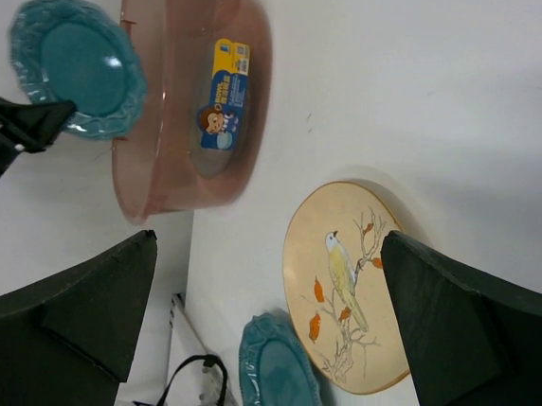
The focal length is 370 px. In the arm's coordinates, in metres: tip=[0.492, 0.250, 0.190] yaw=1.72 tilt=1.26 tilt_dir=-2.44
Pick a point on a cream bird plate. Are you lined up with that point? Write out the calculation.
Cream bird plate: pixel (337, 294)
Spot straight below the gripper: (517, 227)
Offset right in the picture ~ -0.178 m
Offset up in the picture ~ -0.074 m
Picture right, in the arm's axes = (cos(yaw), sin(yaw)) = (cos(1.72), sin(1.72)) = (-0.149, 0.989)
Picture up, in the arm's axes = (-sin(yaw), cos(yaw)) = (-0.989, -0.149)
Move = offset right * picture right + offset up * picture up = -0.178 * (-0.149, 0.989) + (-0.074) * (-0.989, -0.149) = (0.100, -0.165) m
Goal = tip + move = (0.492, 0.250) + (0.100, -0.165) = (0.592, 0.085) m
Distance to move = sqrt(0.100**2 + (-0.165)**2) = 0.193 m
Lined up (within 0.02 m)? 0.193 >= 0.02, so no
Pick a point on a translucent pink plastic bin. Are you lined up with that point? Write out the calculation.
Translucent pink plastic bin: pixel (177, 12)
Spot straight below the gripper: (517, 227)
Offset right in the picture ~ -0.282 m
Offset up in the picture ~ 0.247 m
Picture right, in the arm's axes = (cos(yaw), sin(yaw)) = (cos(1.72), sin(1.72)) = (-0.149, 0.989)
Picture up, in the arm's axes = (-sin(yaw), cos(yaw)) = (-0.989, -0.149)
Move = offset right * picture right + offset up * picture up = -0.282 * (-0.149, 0.989) + 0.247 * (-0.989, -0.149) = (-0.202, -0.316) m
Goal = tip + move = (0.492, 0.250) + (-0.202, -0.316) = (0.290, -0.066) m
Distance to move = sqrt((-0.202)**2 + (-0.316)**2) = 0.375 m
Lined up (within 0.02 m)? 0.375 >= 0.02, so no
